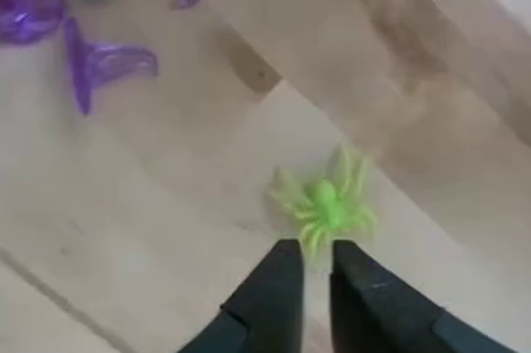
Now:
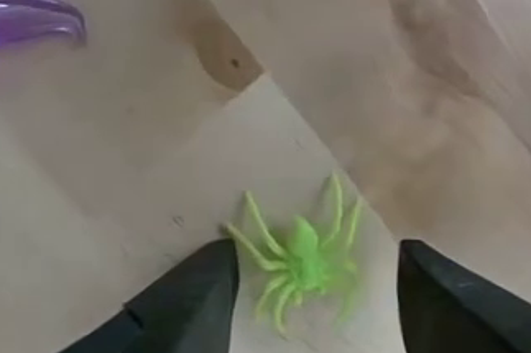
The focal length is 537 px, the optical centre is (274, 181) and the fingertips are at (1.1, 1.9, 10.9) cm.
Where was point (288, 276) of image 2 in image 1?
[318, 221]
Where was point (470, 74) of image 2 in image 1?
[439, 57]
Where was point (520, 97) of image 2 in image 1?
[480, 69]
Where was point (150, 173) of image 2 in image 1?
[211, 157]
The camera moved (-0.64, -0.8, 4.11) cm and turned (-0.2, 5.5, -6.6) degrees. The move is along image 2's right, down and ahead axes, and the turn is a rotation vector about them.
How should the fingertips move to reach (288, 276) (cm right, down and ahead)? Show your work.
Same point in image 1: (318, 221)
Lens distortion: small
Corrected for the turn = (318, 221) rotated by (0.2, -5.5, 6.6) degrees = (262, 221)
Parallax in y = 221 - 276 = -55 px
Pixels from centre = 221 - 181 = 40 px
Depth = (focal length * move down - pixels from centre * move ahead) / parallax = (537 * (-0.8) - 40 * 4.11) / (-55) = (-429.6 - 164.4) / (-55) = -594 / (-55) = 10.8 cm
Right of the camera = (x - centre x) * depth / focal length = (288 - 274) * 10.8 / 537 = 0.3 cm
Down from the camera = (y - centre y) * depth / focal length = (276 - 181) * 10.8 / 537 = 1.9 cm
From the fingertips = (right, down, depth) - fingertips = (0.3, 1.9, 10.8) - (1.1, 1.9, 10.9) = (-0.8, 0.0, -0.1) cm
Between the fingers? yes
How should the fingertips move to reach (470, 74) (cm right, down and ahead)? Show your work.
Same point in image 1: (439, 57)
Lens distortion: small
Corrected for the turn = (439, 57) rotated by (0.2, -5.5, 6.6) degrees = (397, 75)
Parallax in x = 397 - 470 = -73 px
Pixels from centre = 397 - 274 = 123 px
Depth = (focal length * move right - pixels from centre * move ahead) / parallax = (537 * (-0.64) - 123 * 4.11) / (-73) = (-343.68 - 505.53) / (-73) = -849.21 / (-73) = 11.6 cm
Right of the camera = (x - centre x) * depth / focal length = (470 - 274) * 11.6 / 537 = 4.2 cm
Down from the camera = (y - centre y) * depth / focal length = (74 - 181) * 11.6 / 537 = -2.3 cm
From the fingertips = (right, down, depth) - fingertips = (4.2, -2.3, 11.6) - (1.1, 1.9, 10.9) = (3.1, -4.2, 0.7) cm
Between the fingers? no
